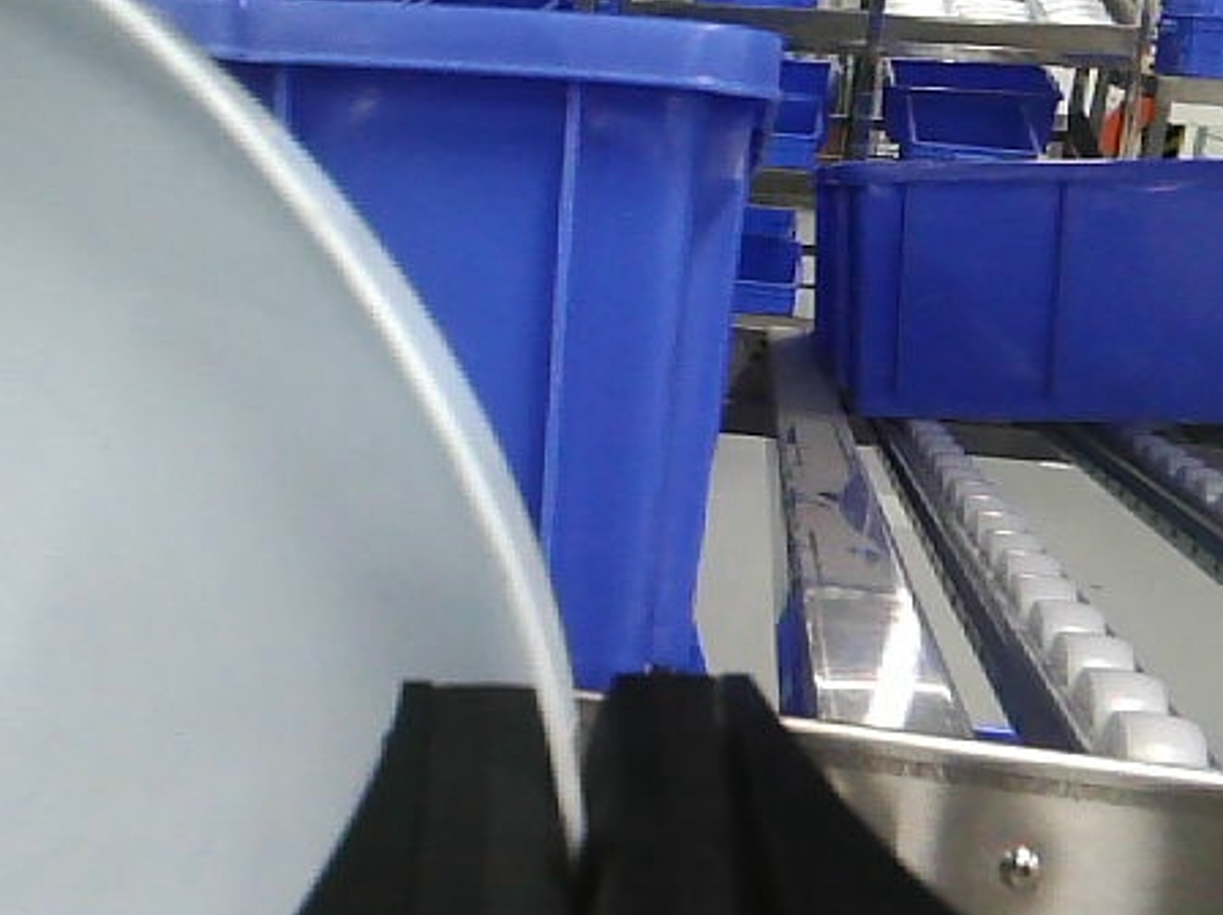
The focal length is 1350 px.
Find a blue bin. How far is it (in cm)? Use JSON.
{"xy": [998, 292], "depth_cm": 85.8}
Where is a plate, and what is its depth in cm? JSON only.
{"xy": [104, 488], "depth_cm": 13.4}
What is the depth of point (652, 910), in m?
0.088
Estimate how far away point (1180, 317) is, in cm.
84.7
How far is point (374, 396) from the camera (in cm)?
11.7
